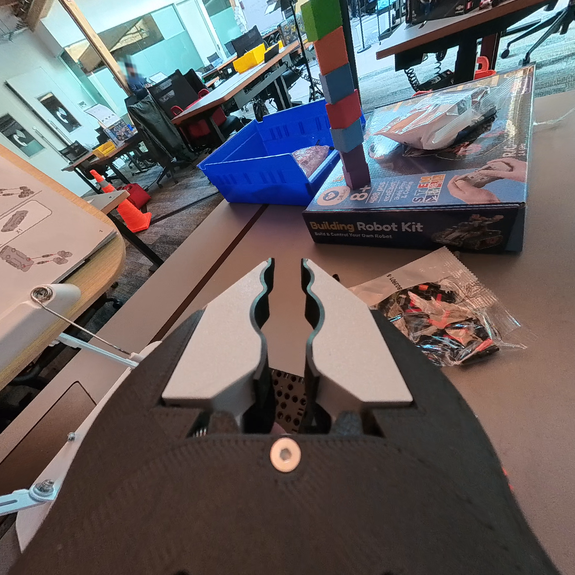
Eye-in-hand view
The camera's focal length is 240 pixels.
The depth of the point at [281, 4] is 2.158 meters.
The distance from the camera to the point at [380, 389] comes out to 0.066 meters.
Along the camera's viewing axis, the point at [263, 37] is 3.585 meters out.
When the point at [101, 224] and the point at [3, 448] are compared by distance to the camera, the closer is the point at [101, 224].
Between the point at [78, 161] and the point at [215, 179], the one lying at greater depth is the point at [78, 161].
